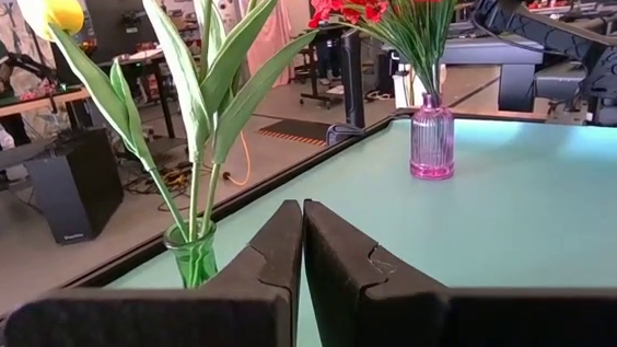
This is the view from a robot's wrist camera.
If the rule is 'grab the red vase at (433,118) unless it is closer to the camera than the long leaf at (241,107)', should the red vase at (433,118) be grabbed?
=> Yes
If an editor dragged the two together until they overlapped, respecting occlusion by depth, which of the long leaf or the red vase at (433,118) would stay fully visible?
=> The long leaf
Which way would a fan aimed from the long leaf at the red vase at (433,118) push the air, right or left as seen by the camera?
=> Right
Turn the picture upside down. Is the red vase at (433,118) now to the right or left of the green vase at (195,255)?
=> Left
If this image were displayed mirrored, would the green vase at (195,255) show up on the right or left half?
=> Right
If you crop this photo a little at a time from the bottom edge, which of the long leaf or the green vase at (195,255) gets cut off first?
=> The green vase
